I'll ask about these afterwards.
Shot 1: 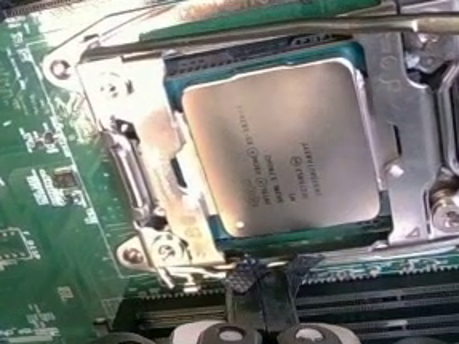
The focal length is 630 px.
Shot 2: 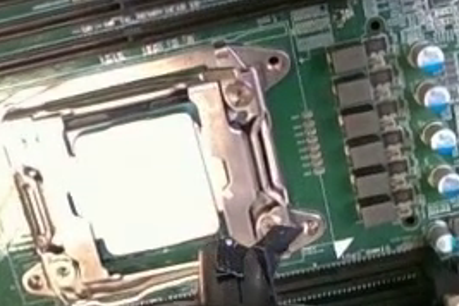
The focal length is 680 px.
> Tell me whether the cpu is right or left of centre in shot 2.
left
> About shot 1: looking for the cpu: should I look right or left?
right
